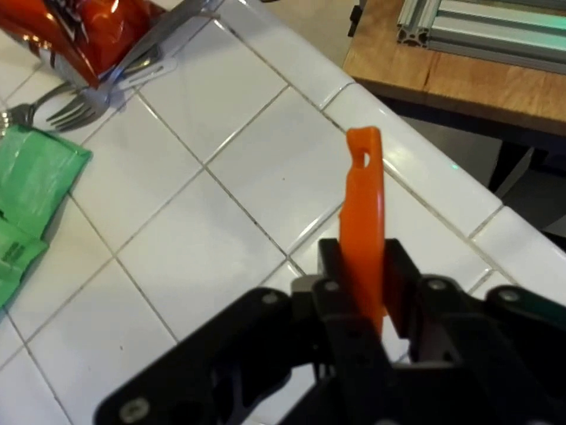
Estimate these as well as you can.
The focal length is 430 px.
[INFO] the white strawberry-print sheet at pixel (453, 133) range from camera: not visible
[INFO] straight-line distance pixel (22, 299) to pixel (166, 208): 161 millimetres
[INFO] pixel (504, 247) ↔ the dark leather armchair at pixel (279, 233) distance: not in this picture
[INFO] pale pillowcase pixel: not in view
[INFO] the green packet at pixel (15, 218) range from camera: 400 millimetres
